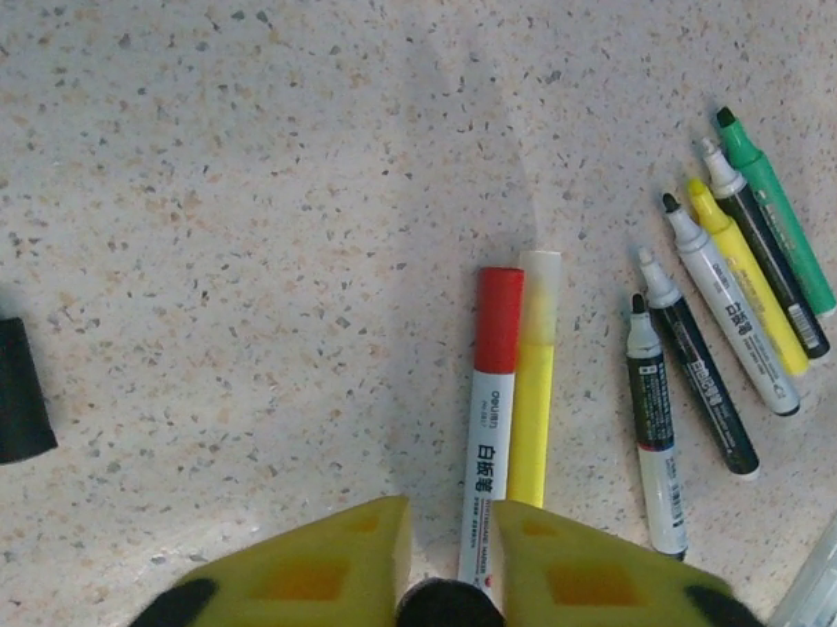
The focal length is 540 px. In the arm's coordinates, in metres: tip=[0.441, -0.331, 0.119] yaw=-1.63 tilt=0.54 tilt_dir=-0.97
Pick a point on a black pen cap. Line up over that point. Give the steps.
Black pen cap: at (448, 623)
Where the gripper would land: (322, 388)
Error right in the picture ≈ -0.007 m (measured in the arm's xy plane; from this camera angle, the point appears right of the landing spot)
Error up in the picture ≈ -0.007 m
Picture right, in the arm's axes = (cos(yaw), sin(yaw)) = (cos(-1.63), sin(-1.63)) = (-0.059, -0.998)
Picture up, in the arm's axes = (-sin(yaw), cos(yaw)) = (0.998, -0.059)
Move = error right × picture right + error up × picture up = -0.007 × (-0.059, -0.998) + (-0.007) × (0.998, -0.059) = (-0.007, 0.007) m
New position = tip + move = (0.441, -0.331) + (-0.007, 0.007) = (0.434, -0.324) m
Length of the move = √((-0.007)² + 0.007²) = 0.010 m
Already lined up (within 0.02 m)? 0.010 < 0.02, so yes
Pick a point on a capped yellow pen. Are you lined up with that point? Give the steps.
Capped yellow pen: at (534, 386)
Where the gripper would land: (322, 388)
Error right in the picture ≈ 0.077 m
Error up in the picture ≈ -0.004 m
Picture right, in the arm's axes = (cos(yaw), sin(yaw)) = (cos(-1.63), sin(-1.63)) = (-0.059, -0.998)
Picture up, in the arm's axes = (-sin(yaw), cos(yaw)) = (0.998, -0.059)
Move = error right × picture right + error up × picture up = 0.077 × (-0.059, -0.998) + (-0.004) × (0.998, -0.059) = (-0.009, -0.077) m
New position = tip + move = (0.441, -0.331) + (-0.009, -0.077) = (0.432, -0.408) m
Length of the move = √((-0.009)² + (-0.077)²) = 0.078 m
Lined up (within 0.02 m)? 0.078 ≥ 0.02, so no
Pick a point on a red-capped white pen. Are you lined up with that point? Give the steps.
Red-capped white pen: at (487, 414)
Where the gripper would land: (322, 388)
Error right in the picture ≈ 0.057 m
Error up in the picture ≈ -0.013 m
Picture right, in the arm's axes = (cos(yaw), sin(yaw)) = (cos(-1.63), sin(-1.63)) = (-0.059, -0.998)
Picture up, in the arm's axes = (-sin(yaw), cos(yaw)) = (0.998, -0.059)
Move = error right × picture right + error up × picture up = 0.057 × (-0.059, -0.998) + (-0.013) × (0.998, -0.059) = (-0.016, -0.056) m
New position = tip + move = (0.441, -0.331) + (-0.016, -0.056) = (0.425, -0.387) m
Length of the move = √((-0.016)² + (-0.056)²) = 0.058 m
Lined up (within 0.02 m)? 0.058 ≥ 0.02, so no
